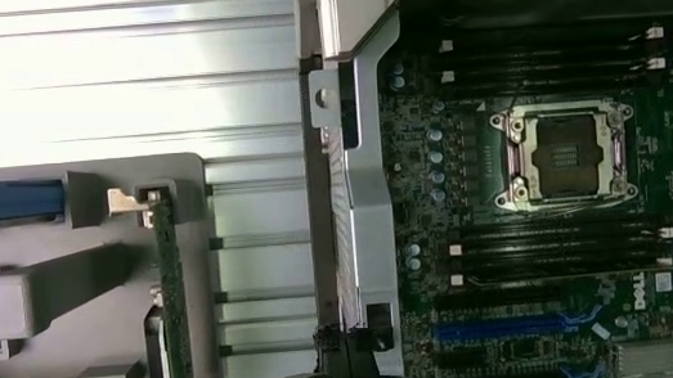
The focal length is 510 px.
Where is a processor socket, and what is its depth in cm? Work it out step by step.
Location: (565, 149)
Edges: (506, 159), (624, 152)
Span in the image = sqrt((624 - 506)^2 + (159 - 152)^2) = 118 px
Actual span: about 8.4 cm
Distance from the camera = focal length * actual span / span in the image = 510 * 8.4 / 118 = 36.3 cm
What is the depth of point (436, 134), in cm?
34.5
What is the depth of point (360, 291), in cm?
20.5
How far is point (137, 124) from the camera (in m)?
0.368
